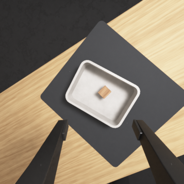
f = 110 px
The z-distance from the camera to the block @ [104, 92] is 40.6 cm.
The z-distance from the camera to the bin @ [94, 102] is 44.4 cm.
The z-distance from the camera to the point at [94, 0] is 119.2 cm.
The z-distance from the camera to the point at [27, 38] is 134.0 cm.
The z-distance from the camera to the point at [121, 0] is 115.2 cm.
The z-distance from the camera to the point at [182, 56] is 38.8 cm.
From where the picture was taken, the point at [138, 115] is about 42.6 cm away.
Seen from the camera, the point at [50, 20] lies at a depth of 128.1 cm.
